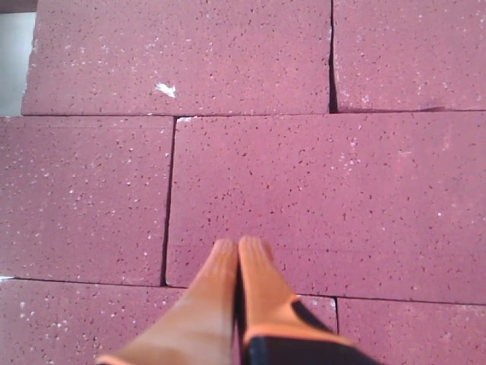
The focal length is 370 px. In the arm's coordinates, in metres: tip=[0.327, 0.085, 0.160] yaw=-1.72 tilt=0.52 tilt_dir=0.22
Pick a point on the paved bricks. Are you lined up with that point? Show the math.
Paved bricks: pixel (319, 183)
Where the gripper would land: (275, 240)
Gap right in the picture ≈ 0.029 m
Gap up in the picture ≈ 0.038 m
Picture right, in the arm's axes = (cos(yaw), sin(yaw)) = (cos(-1.72), sin(-1.72)) = (-0.149, -0.989)
Picture up, in the arm's axes = (-sin(yaw), cos(yaw)) = (0.989, -0.149)
Move = gap right × picture right + gap up × picture up = 0.029 × (-0.149, -0.989) + 0.038 × (0.989, -0.149) = (0.033, -0.034) m
Target = tip + move = (0.327, 0.085) + (0.033, -0.034) = (0.360, 0.051) m
Length of the move = √(0.033² + (-0.034)²) = 0.047 m
Lined up (within 0.02 m)? 0.047 ≥ 0.02, so no
